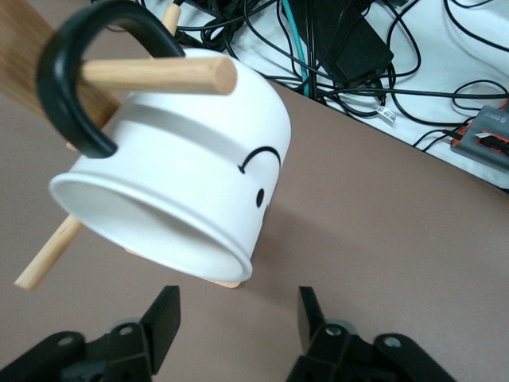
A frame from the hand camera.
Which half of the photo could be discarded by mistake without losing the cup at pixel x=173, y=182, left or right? right
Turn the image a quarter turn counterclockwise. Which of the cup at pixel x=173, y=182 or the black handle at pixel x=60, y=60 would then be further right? the cup
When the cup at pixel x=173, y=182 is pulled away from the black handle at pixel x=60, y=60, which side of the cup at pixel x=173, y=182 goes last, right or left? left
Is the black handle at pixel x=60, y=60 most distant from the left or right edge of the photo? right
